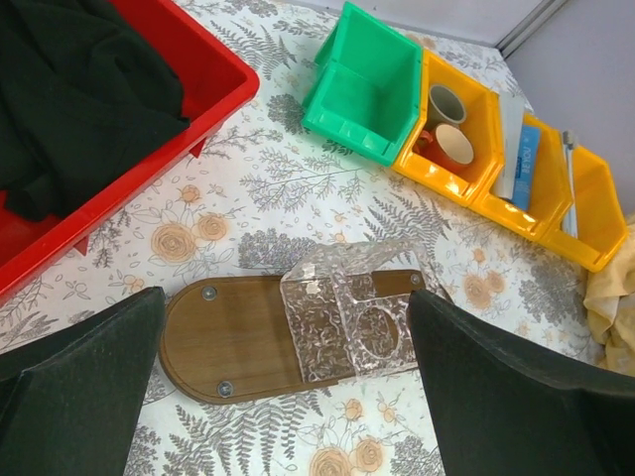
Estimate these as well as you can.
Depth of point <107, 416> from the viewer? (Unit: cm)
10.1 cm
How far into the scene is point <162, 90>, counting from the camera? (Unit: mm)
364 mm
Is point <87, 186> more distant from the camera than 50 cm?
nope
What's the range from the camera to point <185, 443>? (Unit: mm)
309 mm
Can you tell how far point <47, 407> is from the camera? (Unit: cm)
7.5 cm
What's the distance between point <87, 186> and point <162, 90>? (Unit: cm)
11.7 cm
